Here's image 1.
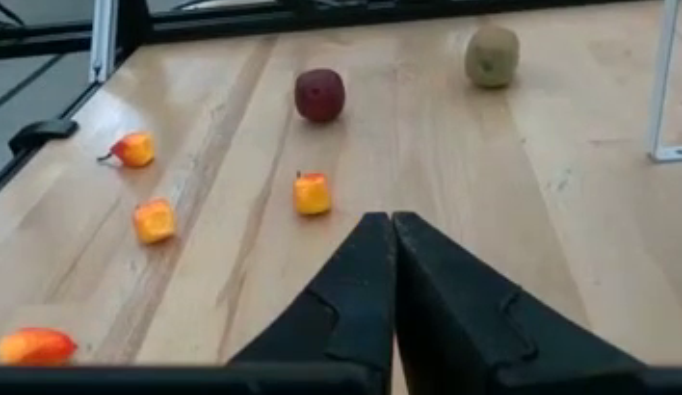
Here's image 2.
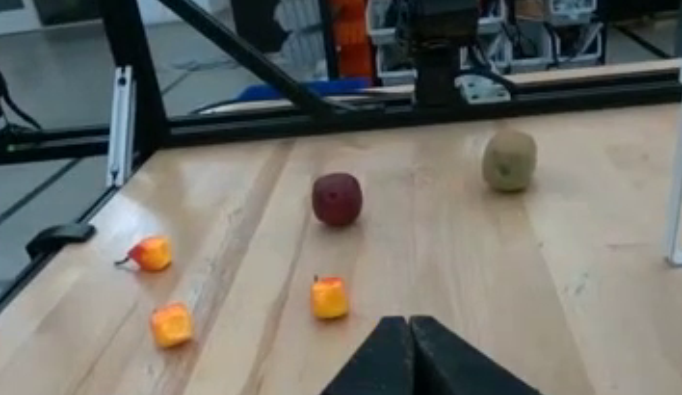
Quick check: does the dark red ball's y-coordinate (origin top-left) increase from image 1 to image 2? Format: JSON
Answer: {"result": "yes"}
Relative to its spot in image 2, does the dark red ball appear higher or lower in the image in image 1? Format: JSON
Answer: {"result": "higher"}
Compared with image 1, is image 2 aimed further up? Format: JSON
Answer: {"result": "yes"}
